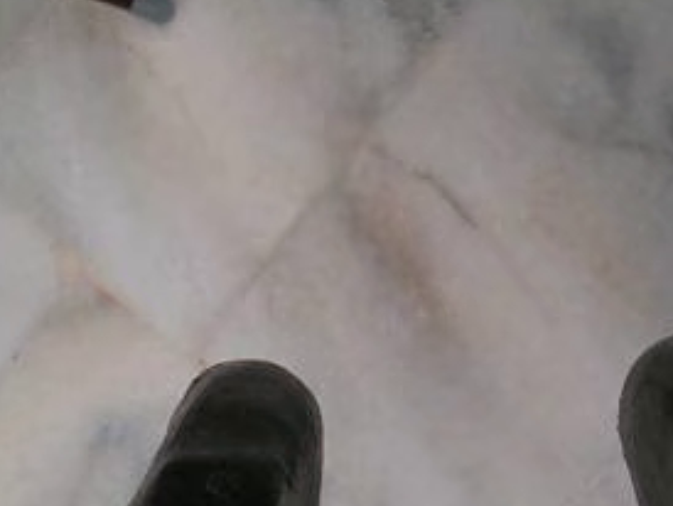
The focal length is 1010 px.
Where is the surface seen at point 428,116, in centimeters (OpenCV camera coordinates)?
(6.4, -9.1, 69.2)

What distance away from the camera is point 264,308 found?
2.309 feet

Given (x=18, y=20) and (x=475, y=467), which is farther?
(x=18, y=20)

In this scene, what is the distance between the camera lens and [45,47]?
0.792 meters

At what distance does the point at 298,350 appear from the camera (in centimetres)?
69.2

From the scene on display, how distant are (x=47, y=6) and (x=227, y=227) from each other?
232 millimetres

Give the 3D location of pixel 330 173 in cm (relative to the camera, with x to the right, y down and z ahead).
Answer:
(-0.3, -5.4, 70.6)

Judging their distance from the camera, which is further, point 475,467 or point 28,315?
point 28,315

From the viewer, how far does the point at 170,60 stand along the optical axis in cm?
75.5

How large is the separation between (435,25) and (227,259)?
0.710ft

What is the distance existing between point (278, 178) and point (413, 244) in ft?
0.357

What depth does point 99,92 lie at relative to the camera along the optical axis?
76.9cm

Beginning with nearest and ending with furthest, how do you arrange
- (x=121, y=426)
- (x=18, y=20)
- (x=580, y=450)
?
(x=580, y=450)
(x=121, y=426)
(x=18, y=20)

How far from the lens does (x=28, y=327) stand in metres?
0.757

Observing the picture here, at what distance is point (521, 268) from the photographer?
658 millimetres

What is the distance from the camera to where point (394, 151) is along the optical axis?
695mm

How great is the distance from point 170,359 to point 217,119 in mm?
175
